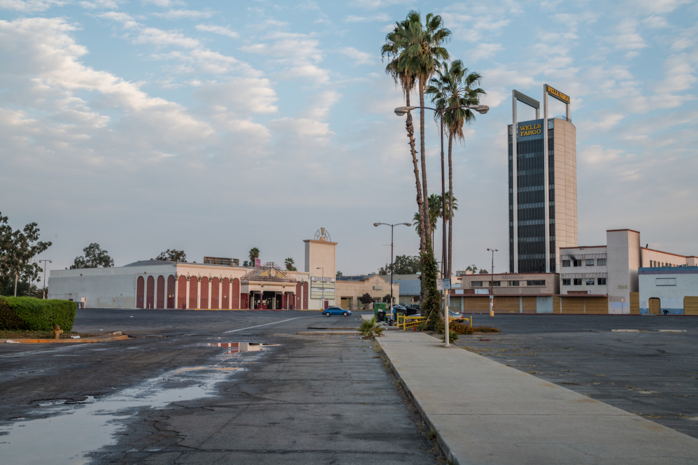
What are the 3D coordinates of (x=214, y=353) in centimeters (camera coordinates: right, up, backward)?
(-455, -409, -2039)

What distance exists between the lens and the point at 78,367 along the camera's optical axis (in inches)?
610

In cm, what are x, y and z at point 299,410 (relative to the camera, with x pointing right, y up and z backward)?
(-78, -282, -958)

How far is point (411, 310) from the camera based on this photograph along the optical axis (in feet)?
186

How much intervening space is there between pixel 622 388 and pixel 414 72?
30.7 m

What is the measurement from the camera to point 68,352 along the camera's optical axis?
2036cm

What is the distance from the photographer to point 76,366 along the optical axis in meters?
15.6

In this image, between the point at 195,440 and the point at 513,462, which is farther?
the point at 195,440

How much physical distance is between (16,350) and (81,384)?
1091cm

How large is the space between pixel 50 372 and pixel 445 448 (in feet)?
37.0

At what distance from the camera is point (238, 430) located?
799 centimetres

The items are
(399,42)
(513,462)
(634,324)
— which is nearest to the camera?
(513,462)

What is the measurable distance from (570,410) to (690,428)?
4.95 feet

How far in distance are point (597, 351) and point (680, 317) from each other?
6689 centimetres

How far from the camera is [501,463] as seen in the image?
5797 millimetres

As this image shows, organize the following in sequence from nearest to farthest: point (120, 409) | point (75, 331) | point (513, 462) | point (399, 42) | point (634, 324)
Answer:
point (513, 462) < point (120, 409) < point (75, 331) < point (399, 42) < point (634, 324)

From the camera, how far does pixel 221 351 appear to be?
2117cm

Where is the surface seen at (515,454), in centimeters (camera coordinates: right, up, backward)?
(168, -225, -612)

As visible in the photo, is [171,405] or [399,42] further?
[399,42]

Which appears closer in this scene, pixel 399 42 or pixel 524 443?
pixel 524 443

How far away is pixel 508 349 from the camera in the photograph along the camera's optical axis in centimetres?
2258

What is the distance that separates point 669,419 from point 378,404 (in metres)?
4.37

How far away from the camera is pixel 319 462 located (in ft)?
21.0
